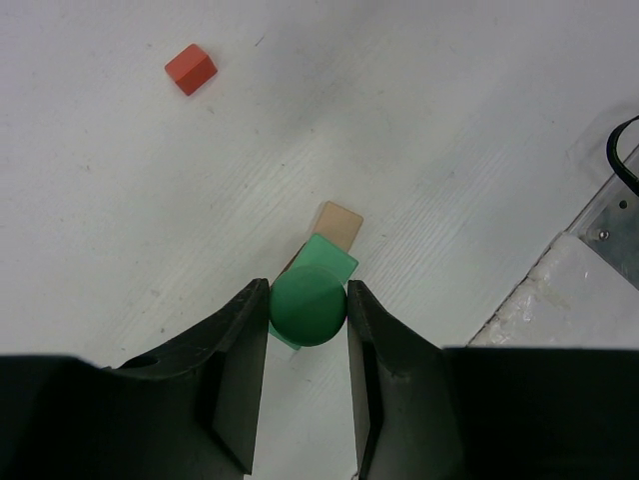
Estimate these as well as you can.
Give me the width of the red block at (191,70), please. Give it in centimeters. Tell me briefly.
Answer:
About 3.0 centimetres across.
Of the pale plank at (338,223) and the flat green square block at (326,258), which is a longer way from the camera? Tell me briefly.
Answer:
Farther: the pale plank
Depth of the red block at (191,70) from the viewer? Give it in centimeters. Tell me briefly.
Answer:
About 27.2 centimetres from the camera.
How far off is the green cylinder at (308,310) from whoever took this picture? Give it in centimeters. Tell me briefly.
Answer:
Approximately 13.7 centimetres.
